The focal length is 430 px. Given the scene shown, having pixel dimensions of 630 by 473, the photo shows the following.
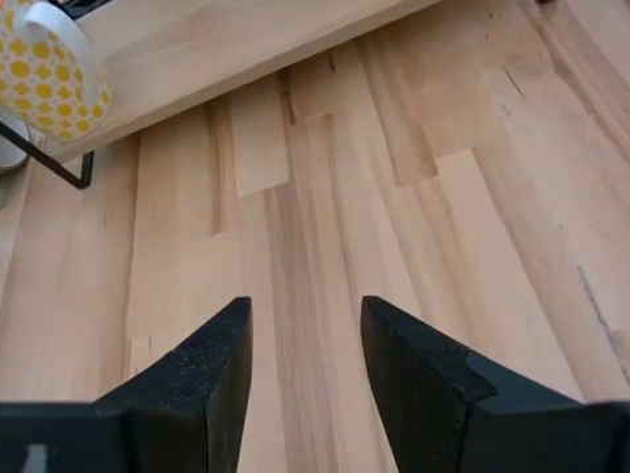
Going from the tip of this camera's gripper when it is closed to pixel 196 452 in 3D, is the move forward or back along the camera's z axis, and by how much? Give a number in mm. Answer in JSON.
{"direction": "back", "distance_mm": 56}

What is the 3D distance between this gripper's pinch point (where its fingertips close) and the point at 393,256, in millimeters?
157

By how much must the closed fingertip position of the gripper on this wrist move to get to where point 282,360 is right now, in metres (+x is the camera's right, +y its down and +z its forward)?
(-0.018, 0.054, 0.140)

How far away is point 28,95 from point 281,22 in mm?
190

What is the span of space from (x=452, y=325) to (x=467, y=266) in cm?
3.5

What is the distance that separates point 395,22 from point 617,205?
211mm

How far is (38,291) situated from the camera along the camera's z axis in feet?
1.10

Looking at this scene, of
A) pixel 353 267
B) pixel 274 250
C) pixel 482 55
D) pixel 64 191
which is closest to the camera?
pixel 353 267

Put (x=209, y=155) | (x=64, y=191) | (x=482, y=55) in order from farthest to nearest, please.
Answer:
(x=64, y=191) > (x=209, y=155) > (x=482, y=55)

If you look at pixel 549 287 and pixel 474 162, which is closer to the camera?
pixel 549 287

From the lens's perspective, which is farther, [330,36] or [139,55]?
[139,55]

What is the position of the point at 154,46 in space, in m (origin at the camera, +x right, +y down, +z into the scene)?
(-0.140, -0.165, 0.357)

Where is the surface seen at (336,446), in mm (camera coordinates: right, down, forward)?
(11, 108, 221)

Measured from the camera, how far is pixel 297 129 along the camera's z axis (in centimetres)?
32.8

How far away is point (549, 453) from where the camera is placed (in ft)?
0.15

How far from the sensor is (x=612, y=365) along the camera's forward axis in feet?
0.68

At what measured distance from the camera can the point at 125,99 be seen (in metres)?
0.34

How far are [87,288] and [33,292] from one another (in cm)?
6.0

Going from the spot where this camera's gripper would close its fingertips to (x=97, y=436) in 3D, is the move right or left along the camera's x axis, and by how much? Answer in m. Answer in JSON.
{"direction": "left", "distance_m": 0.017}

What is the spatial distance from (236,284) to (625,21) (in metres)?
0.30

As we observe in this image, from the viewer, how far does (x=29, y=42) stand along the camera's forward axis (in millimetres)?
258

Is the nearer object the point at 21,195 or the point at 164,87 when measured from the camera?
the point at 164,87

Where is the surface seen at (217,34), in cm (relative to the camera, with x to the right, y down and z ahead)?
(-7.9, -16.3, 33.7)

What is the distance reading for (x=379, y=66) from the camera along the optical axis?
1.089 ft

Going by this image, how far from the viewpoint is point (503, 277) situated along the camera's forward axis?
0.24 meters

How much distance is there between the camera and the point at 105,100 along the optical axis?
1.080ft

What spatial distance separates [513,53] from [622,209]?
130mm
